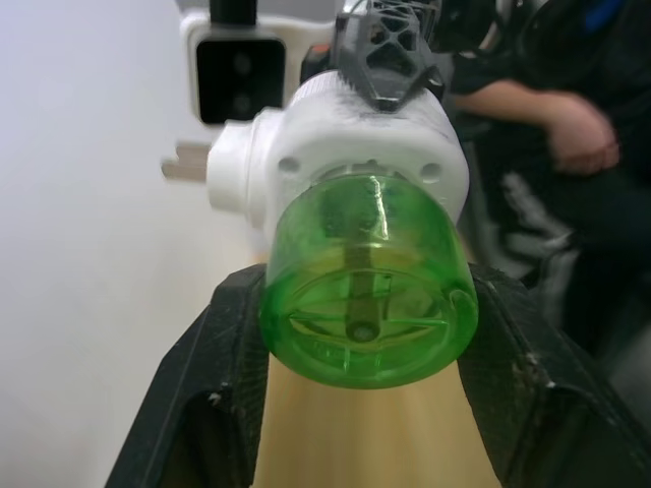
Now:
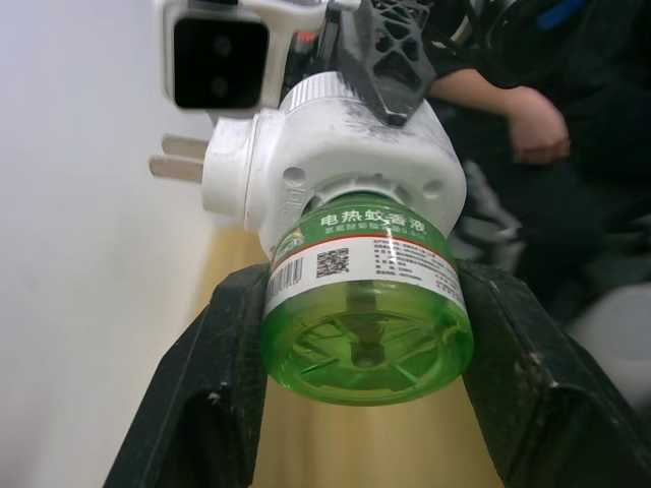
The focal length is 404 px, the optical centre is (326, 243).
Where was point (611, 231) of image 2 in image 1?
out of view
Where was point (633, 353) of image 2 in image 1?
out of view
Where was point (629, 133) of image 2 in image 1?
out of view
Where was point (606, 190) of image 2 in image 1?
out of view
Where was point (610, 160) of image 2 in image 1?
out of view
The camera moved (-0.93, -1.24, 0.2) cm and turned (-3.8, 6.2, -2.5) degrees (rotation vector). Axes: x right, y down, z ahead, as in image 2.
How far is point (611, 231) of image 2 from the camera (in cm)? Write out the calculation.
In image 1: out of view, so can't triangulate
Estimated depth ≈ 85.8 cm
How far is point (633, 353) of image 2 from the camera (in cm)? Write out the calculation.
In image 1: out of view, so can't triangulate
Estimated depth ≈ 31.9 cm
